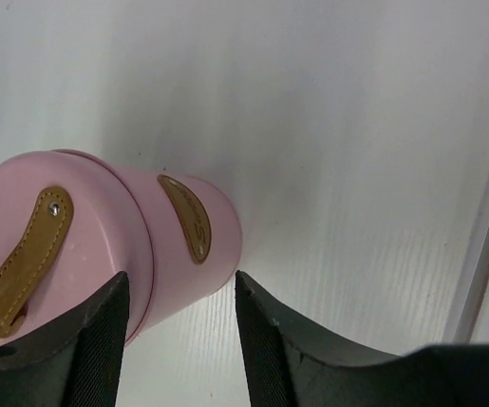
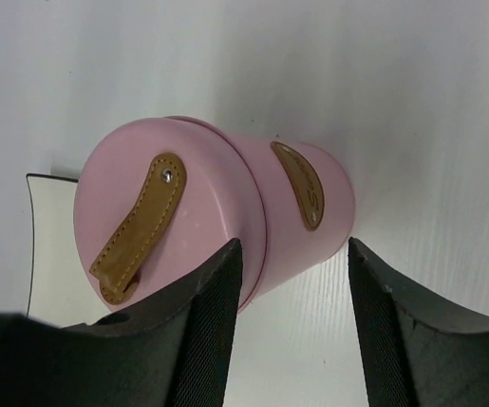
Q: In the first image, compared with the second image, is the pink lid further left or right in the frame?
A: left
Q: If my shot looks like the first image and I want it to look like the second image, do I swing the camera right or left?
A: left
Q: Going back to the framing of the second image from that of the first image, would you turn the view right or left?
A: left
